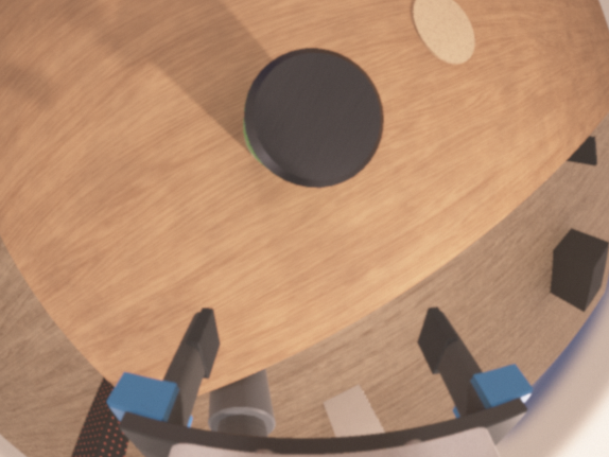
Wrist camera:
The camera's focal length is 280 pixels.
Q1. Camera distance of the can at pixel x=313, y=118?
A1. 11.2 centimetres.

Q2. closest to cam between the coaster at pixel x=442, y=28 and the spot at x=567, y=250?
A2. The coaster at pixel x=442, y=28.

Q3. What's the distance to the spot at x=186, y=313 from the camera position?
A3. 25.4 centimetres.

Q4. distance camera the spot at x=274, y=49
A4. 20.4 centimetres.

